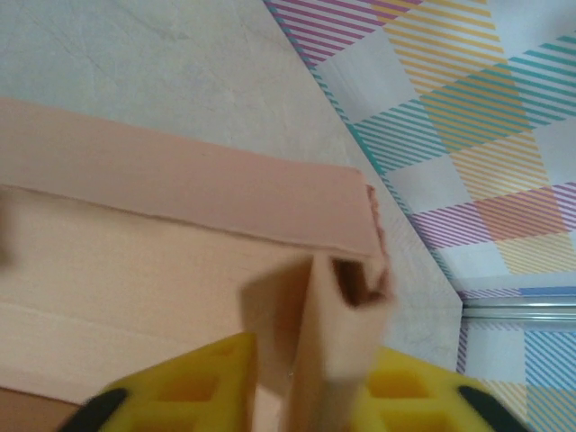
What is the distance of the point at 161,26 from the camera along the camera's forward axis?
25.7cm

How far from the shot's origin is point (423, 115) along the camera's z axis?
0.408m

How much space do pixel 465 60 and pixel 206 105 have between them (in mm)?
261

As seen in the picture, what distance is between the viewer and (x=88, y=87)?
0.211 m

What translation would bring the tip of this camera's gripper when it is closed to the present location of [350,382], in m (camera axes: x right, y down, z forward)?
(0.009, -0.010, -0.039)

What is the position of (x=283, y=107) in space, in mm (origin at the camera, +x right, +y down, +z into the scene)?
(0, -107, 344)

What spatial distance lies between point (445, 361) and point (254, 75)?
0.469 metres

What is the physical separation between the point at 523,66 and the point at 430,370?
1.232ft

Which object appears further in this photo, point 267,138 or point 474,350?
point 474,350

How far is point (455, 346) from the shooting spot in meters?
0.547

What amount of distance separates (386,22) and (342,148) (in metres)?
0.133

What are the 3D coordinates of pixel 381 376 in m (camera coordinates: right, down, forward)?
(0.019, 0.032, 0.070)

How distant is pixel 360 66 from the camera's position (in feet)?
1.278

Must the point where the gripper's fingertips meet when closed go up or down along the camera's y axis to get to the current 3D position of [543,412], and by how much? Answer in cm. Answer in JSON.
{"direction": "down", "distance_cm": 24.2}

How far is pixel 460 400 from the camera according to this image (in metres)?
0.059

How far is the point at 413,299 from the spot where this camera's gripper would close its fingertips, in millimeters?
423

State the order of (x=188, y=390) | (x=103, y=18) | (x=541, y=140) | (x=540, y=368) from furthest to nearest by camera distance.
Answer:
(x=540, y=368), (x=541, y=140), (x=103, y=18), (x=188, y=390)

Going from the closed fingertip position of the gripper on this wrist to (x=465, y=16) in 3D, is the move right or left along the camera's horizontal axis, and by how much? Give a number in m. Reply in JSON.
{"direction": "right", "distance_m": 0.166}

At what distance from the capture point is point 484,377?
57.2cm

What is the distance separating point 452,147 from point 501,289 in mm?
311

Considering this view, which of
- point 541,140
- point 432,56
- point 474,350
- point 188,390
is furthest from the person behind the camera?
point 474,350

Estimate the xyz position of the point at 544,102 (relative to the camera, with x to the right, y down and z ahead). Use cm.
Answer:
(26.2, -11.6, 35.1)

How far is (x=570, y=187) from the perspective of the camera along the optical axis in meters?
0.410

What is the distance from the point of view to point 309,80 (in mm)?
383

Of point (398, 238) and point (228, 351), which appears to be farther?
point (398, 238)

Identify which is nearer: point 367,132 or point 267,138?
point 267,138
